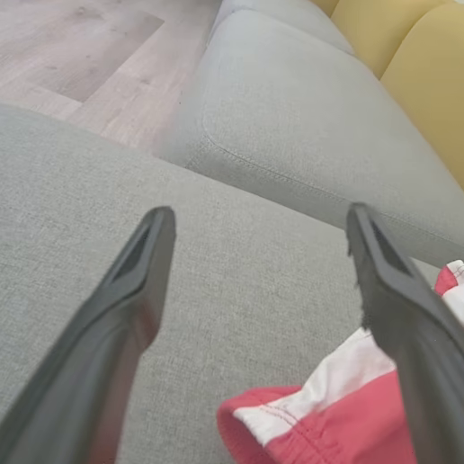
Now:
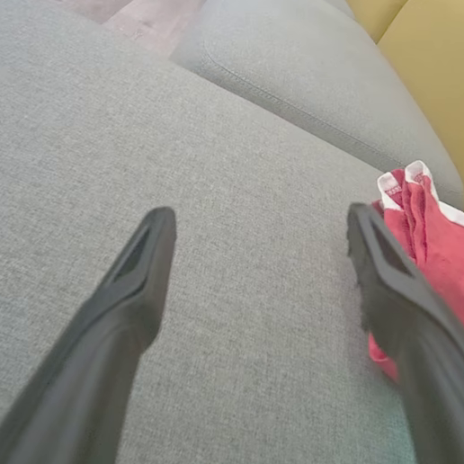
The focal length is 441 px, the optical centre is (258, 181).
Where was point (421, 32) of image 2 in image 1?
[426, 67]
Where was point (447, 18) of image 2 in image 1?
[453, 52]
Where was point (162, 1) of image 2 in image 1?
[158, 54]
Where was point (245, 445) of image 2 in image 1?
out of view
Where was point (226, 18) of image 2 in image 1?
[223, 87]
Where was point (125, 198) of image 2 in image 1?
hidden
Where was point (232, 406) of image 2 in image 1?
out of view
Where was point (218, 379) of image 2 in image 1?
out of view
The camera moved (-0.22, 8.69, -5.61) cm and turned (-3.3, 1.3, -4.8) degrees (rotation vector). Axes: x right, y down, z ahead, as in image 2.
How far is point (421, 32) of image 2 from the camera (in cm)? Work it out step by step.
Match in image 1: (426, 67)
Lens distortion: small
Without the rotation = (426, 67) rotated by (3.3, -1.3, 4.8) degrees = (427, 55)
Disparity in y = 55 - 32 = 23 px
Pixels from centre = 55 - 181 = -126 px
Depth = (focal length * move down - pixels from centre * move ahead) / disparity = (441 * 8.69 - (-126) * (-5.61)) / 23 = (3832.29 - 706.86) / 23 = 3125.43 / 23 = 135.9 cm
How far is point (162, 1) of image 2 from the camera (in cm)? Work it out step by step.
Match in image 1: (158, 54)
Lens distortion: small
Without the rotation = (158, 54) rotated by (3.3, -1.3, 4.8) degrees = (158, 17)
Disparity in y = 17 - 1 = 16 px
Pixels from centre = 17 - 181 = -164 px
Depth = (focal length * move down - pixels from centre * move ahead) / disparity = (441 * 8.69 - (-164) * (-5.61)) / 16 = (3832.29 - 920.04) / 16 = 2912.25 / 16 = 182.0 cm
